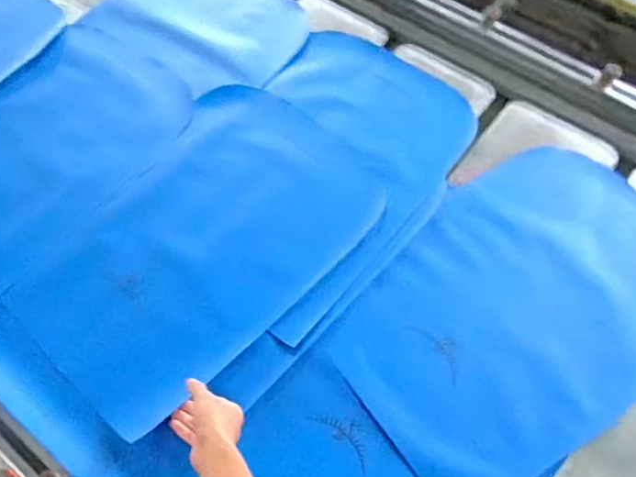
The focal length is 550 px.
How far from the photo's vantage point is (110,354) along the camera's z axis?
728 mm

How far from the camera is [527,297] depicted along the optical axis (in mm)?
894

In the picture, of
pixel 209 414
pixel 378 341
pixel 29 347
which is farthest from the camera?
pixel 378 341

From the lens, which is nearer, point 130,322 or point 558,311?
point 130,322

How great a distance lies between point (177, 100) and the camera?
1003 millimetres

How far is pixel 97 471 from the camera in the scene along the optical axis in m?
0.62

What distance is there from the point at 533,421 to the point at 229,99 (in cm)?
70.1

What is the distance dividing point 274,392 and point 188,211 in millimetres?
325

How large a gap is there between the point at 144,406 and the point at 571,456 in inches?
22.09

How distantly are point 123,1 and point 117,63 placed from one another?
190 mm

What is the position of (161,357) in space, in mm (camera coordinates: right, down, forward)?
(-219, 167, 740)

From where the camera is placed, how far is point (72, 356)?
2.340 ft

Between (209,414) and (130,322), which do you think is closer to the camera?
(209,414)

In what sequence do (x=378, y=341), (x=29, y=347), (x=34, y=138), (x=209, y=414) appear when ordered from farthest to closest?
(x=34, y=138) > (x=378, y=341) > (x=29, y=347) > (x=209, y=414)

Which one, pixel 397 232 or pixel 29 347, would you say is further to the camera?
pixel 397 232

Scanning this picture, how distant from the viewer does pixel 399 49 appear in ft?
3.87

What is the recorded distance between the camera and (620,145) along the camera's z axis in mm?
1132

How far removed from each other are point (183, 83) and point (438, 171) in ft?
1.56

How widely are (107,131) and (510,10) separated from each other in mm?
1788

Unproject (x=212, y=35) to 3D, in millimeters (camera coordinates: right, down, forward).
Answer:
(-215, -401, 1114)

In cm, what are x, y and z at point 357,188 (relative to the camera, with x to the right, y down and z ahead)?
(5.6, -7.9, 95.3)

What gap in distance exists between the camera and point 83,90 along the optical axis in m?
0.99

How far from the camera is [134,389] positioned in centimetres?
70.0
